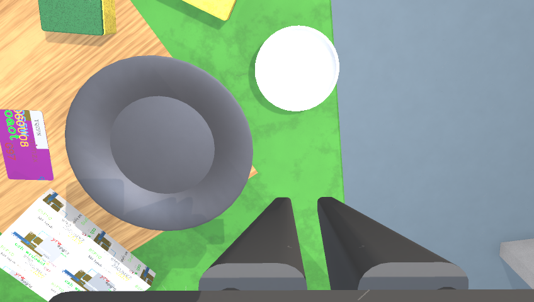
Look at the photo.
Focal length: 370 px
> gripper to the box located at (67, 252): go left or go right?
Easy: left.
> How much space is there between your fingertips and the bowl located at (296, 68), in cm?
That's about 29.9 cm.
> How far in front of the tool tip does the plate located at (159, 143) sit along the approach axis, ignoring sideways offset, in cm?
Estimated 29.6 cm.
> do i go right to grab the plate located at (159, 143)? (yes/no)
no
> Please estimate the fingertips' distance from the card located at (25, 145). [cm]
Close to 42.4 cm.
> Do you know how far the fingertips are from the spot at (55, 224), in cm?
41.4 cm in a straight line.
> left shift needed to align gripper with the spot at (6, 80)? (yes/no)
yes
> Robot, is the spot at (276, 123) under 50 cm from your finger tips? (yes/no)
yes
